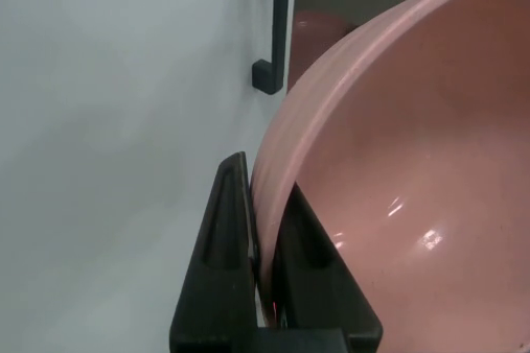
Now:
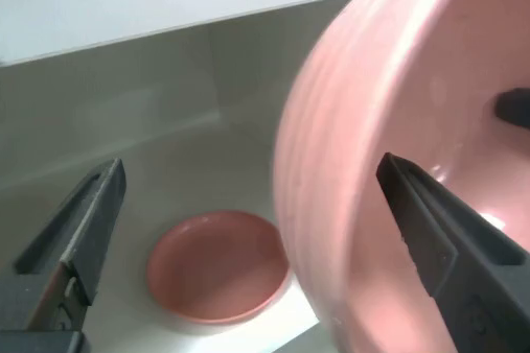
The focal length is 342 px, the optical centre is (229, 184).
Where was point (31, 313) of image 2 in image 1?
on the gripper
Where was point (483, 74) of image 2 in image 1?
out of view
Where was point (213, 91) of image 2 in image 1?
out of view
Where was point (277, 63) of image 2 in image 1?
out of view
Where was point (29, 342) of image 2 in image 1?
on the gripper
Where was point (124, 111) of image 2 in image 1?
out of view
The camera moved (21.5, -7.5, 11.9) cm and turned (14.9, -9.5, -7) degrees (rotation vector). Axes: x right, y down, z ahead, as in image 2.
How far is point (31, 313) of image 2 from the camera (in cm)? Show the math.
Same point in image 1: it moves with the camera, so can't triangulate
Estimated depth ≈ 6.8 cm
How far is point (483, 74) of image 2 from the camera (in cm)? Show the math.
Same point in image 1: out of view, so can't triangulate
Estimated depth ≈ 13.9 cm
